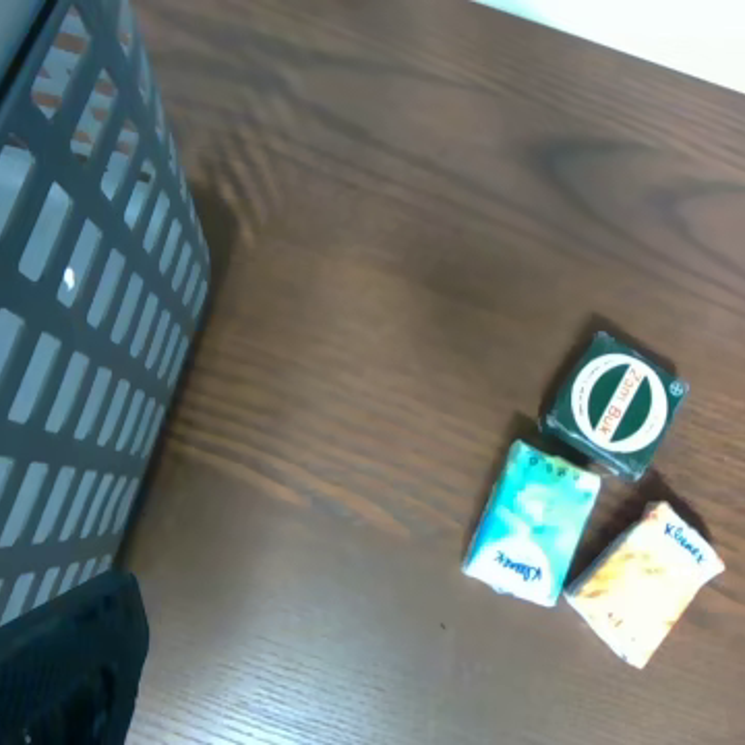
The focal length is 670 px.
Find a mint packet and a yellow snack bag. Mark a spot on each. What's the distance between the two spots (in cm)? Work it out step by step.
Mint packet: at (545, 493), depth ≈ 35.8 cm
Yellow snack bag: at (636, 588), depth ≈ 35.2 cm
Offset across the image ≈ 6.8 cm
Depth offset = 35.8 - 35.2 = 0.6 cm
Total distance = √(offset across the image² + depth offset²) = √(6.8² + 0.6²) = 6.8 cm
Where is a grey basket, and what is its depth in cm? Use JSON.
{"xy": [7, 257], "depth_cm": 16.2}
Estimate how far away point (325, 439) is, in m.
0.383
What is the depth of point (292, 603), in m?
0.361
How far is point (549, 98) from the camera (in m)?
0.449
